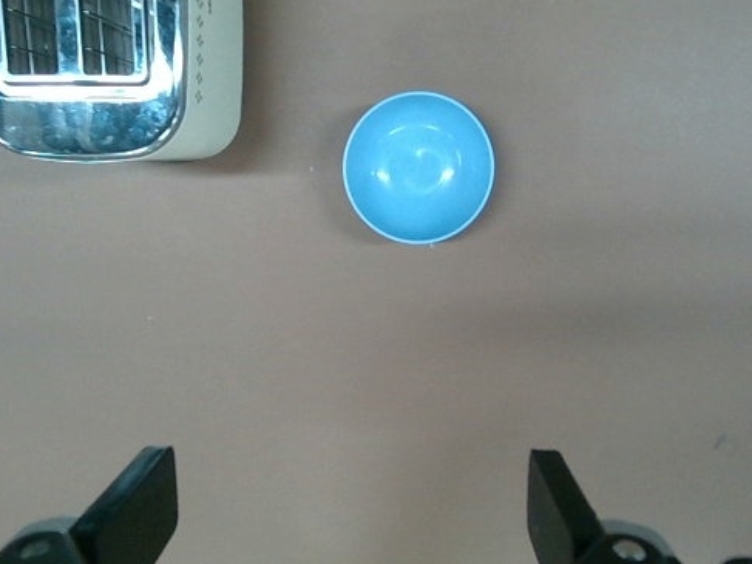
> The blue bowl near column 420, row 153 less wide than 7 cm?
Nope.
